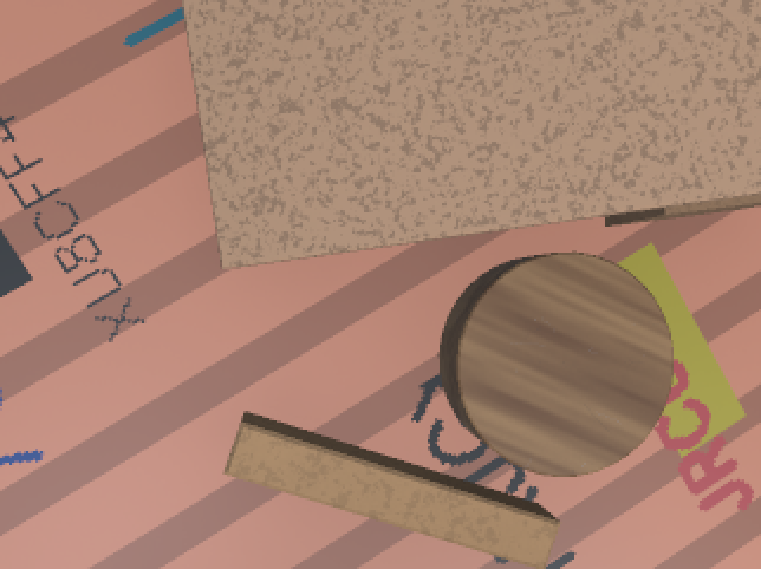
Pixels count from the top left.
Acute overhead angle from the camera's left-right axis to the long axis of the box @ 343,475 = 19 deg
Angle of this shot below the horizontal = 84 deg
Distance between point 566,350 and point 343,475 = 1.9 inches
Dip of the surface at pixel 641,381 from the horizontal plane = 0 deg
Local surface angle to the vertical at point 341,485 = 90 deg
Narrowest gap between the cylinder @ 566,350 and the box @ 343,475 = 0.3 inches
